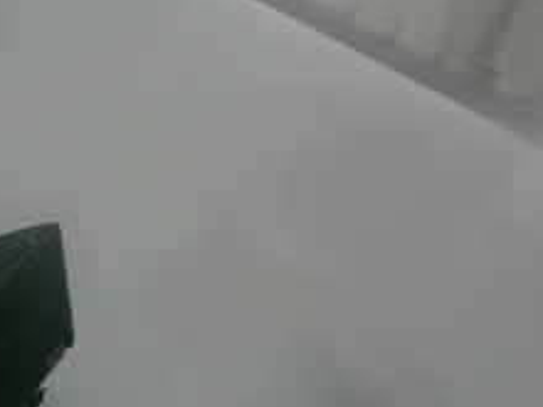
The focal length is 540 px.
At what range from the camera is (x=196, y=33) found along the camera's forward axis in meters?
0.257

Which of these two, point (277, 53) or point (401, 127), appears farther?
point (277, 53)

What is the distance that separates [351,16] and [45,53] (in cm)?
14.6

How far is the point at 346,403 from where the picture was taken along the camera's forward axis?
160 mm

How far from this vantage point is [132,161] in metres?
0.217

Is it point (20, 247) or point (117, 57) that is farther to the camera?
point (117, 57)

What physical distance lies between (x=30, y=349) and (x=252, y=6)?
22.5 cm

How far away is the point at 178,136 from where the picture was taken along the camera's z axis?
0.222 metres

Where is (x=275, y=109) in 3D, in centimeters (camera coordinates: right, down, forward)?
(0.2, -3.9, 22.6)

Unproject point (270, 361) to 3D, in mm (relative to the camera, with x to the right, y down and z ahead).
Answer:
(0, 49, 165)

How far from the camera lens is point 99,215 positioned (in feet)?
0.667

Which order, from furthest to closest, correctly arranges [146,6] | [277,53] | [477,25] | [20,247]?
[146,6], [277,53], [477,25], [20,247]

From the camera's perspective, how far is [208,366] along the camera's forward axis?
0.166 meters

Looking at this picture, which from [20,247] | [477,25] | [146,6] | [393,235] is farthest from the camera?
[146,6]

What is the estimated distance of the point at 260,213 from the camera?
0.198 m

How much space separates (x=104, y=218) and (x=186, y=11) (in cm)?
12.1

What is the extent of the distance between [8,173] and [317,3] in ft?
0.527

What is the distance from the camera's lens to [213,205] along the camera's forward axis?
202 millimetres

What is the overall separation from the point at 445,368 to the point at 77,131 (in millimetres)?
170

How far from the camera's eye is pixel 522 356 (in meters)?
0.164

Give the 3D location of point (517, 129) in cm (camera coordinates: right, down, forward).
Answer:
(9.8, -3.0, 21.2)

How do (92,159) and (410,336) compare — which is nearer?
(410,336)

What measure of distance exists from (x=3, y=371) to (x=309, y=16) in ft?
0.739
